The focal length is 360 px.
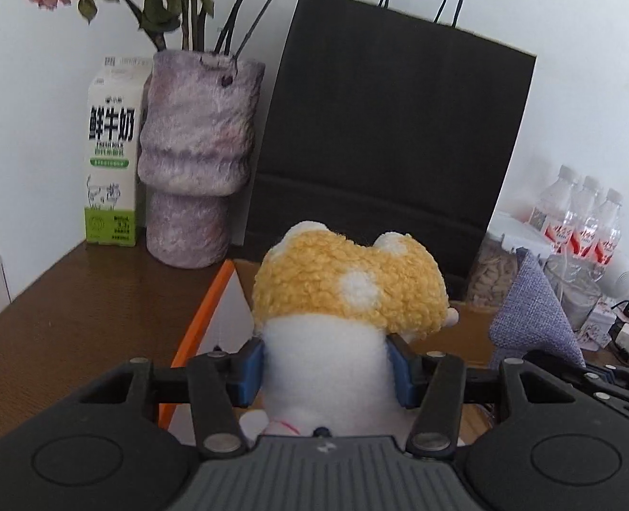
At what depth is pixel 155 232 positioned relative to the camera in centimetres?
39.0

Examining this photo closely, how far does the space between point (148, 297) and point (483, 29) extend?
520 millimetres

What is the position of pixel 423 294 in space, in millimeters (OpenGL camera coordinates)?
(46, -17, -147)

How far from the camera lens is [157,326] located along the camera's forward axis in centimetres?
30.3

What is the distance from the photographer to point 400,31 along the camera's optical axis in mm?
292

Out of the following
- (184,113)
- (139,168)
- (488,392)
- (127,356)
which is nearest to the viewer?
(488,392)

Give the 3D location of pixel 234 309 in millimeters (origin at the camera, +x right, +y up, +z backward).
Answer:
(-65, -44, -281)

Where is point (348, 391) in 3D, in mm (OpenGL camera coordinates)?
(11, -46, -113)

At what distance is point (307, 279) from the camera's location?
0.134 m

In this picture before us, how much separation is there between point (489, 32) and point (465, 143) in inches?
8.02

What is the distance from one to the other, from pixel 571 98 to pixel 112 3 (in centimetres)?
68.3

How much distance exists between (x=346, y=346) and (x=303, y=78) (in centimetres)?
27.9

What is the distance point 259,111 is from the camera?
1.275 feet

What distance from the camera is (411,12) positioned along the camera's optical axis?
360mm

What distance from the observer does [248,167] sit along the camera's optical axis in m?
0.387

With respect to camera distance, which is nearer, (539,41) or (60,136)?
(539,41)

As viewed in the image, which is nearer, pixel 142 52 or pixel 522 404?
pixel 522 404

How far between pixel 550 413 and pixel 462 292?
35.9 cm

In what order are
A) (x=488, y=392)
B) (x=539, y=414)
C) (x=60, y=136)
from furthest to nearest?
(x=60, y=136), (x=488, y=392), (x=539, y=414)

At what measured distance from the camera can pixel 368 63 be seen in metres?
0.306

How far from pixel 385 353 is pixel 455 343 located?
0.791 feet

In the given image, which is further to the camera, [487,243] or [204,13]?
[487,243]

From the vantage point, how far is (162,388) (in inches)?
3.62
